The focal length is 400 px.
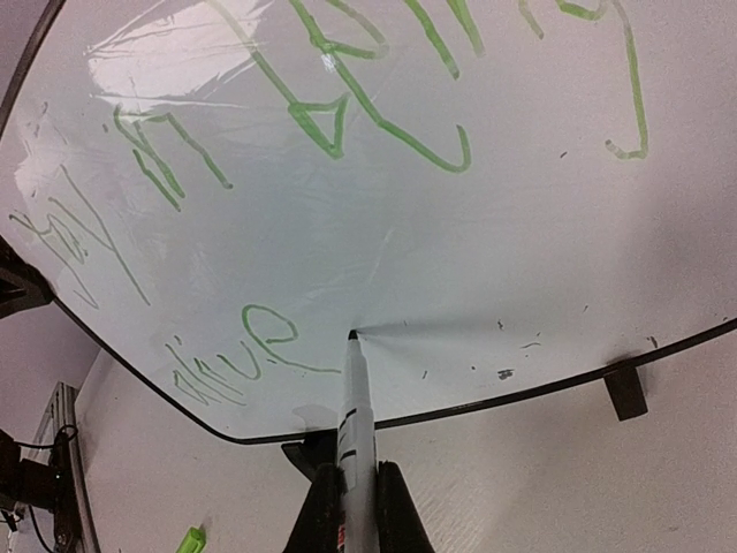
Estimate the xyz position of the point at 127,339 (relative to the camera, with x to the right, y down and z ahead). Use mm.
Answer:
(-115, 31, 171)

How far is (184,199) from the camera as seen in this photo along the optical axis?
111 millimetres

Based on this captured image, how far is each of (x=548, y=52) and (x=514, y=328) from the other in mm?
85

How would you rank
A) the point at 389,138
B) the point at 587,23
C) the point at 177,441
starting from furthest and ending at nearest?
1. the point at 177,441
2. the point at 389,138
3. the point at 587,23

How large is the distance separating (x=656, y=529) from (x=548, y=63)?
0.164 metres

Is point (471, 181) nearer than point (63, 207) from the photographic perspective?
Yes

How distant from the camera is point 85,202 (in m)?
0.117

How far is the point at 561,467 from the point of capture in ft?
0.456

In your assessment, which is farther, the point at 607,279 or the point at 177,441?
the point at 177,441

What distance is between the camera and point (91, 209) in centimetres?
11.8

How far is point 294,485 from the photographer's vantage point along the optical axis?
0.696 ft

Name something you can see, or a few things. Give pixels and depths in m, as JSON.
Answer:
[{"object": "pen", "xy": [355, 403], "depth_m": 0.104}]

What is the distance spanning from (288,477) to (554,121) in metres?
0.227

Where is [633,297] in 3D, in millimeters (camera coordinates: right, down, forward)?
(87, 7, 106)

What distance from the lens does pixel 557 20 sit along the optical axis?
63 mm

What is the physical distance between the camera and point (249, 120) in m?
0.091

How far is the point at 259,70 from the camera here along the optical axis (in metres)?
0.082

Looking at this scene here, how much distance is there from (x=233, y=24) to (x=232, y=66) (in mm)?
10
